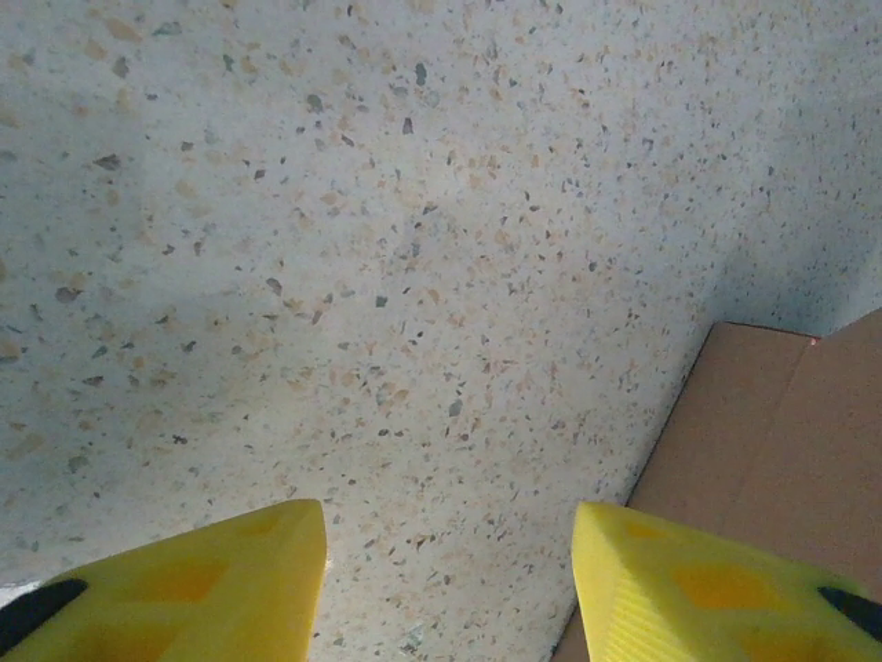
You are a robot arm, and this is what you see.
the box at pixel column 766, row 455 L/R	right
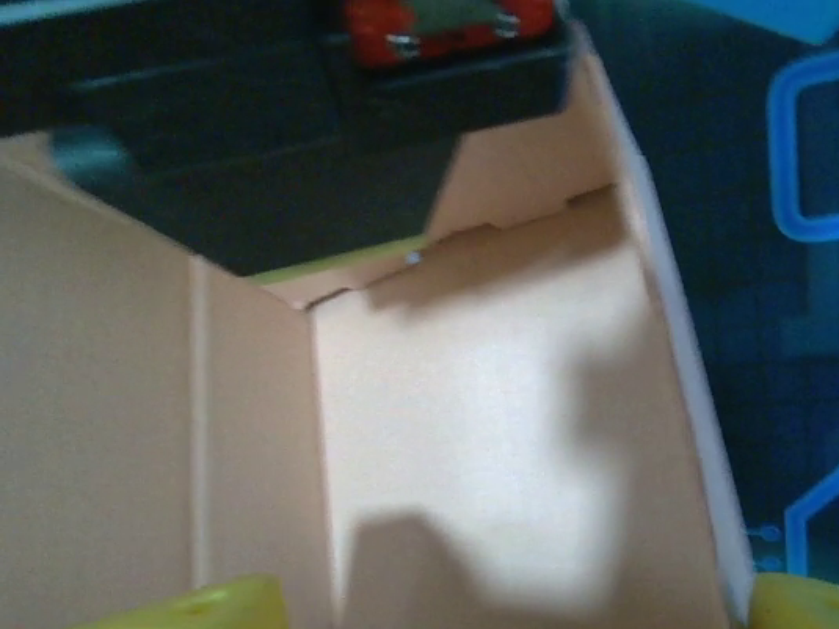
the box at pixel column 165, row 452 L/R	left
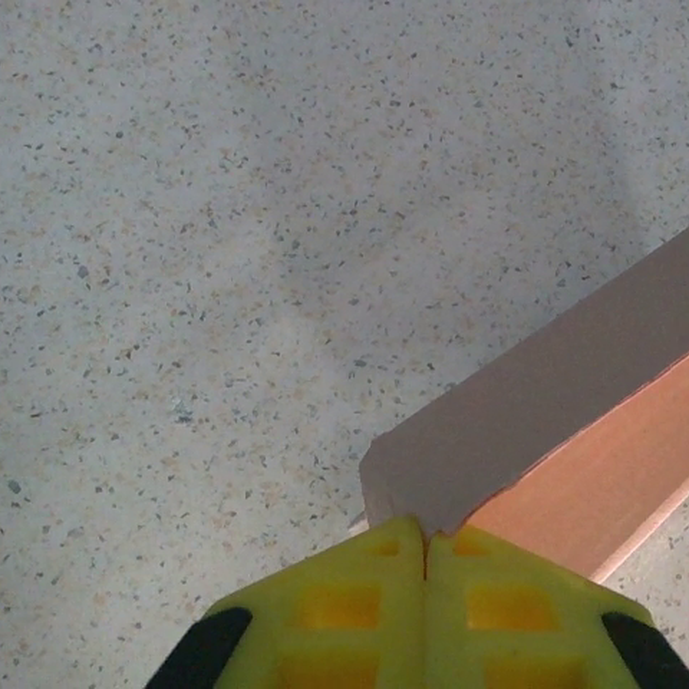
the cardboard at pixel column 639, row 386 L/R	right
